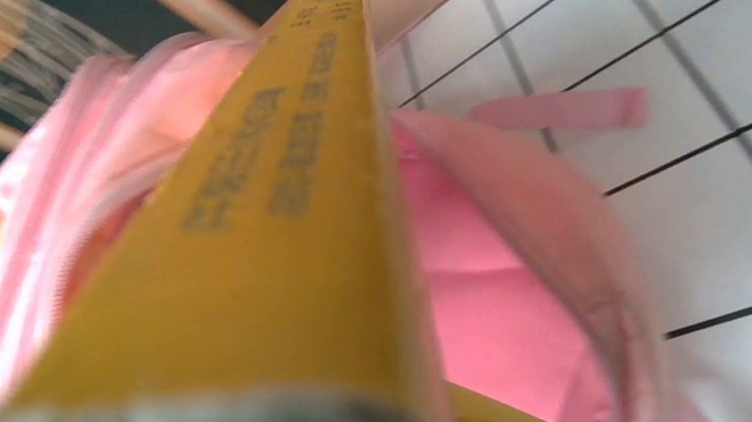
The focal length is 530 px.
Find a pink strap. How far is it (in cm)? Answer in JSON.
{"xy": [618, 106], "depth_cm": 37.4}
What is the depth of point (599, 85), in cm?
39.2
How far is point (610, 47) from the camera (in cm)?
39.7
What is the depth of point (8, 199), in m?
0.260
